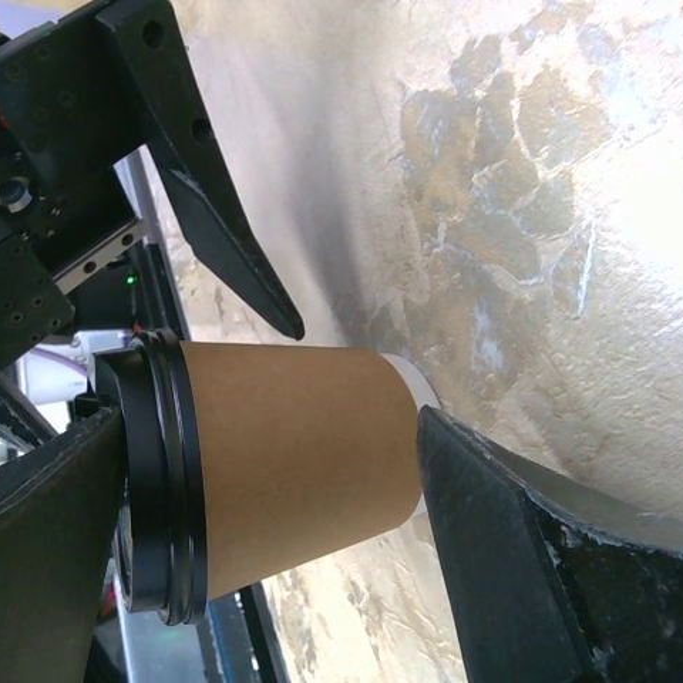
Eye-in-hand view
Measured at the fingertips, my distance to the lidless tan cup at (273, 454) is 1cm.
